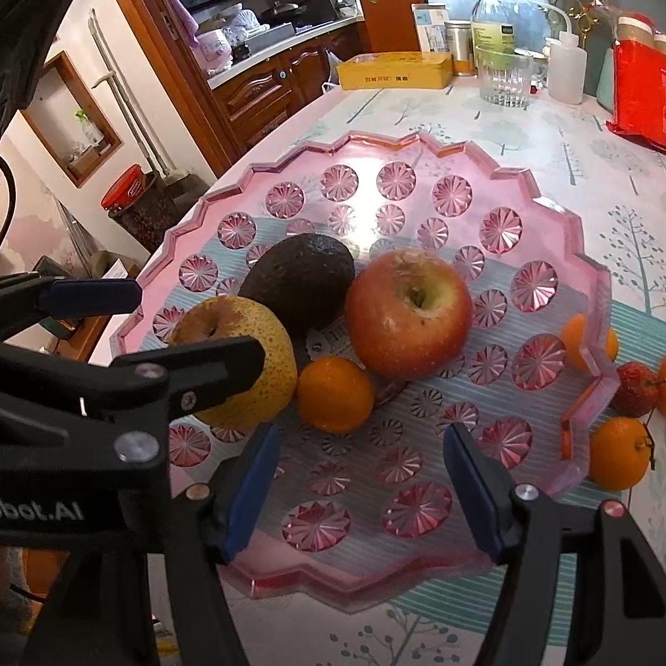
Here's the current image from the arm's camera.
The scene depth at the small red apple near (408, 305) is 14.0 centimeters.
The width of the small red apple near (408, 305) is 6.3 centimeters.
